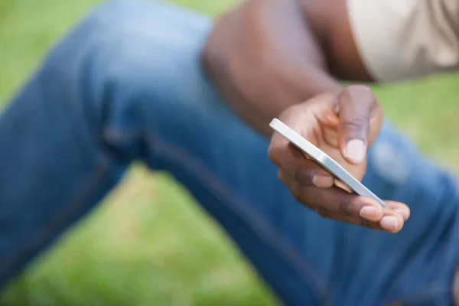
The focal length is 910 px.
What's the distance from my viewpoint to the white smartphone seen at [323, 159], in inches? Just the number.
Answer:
28.4
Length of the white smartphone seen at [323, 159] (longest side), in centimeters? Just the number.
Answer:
11.3
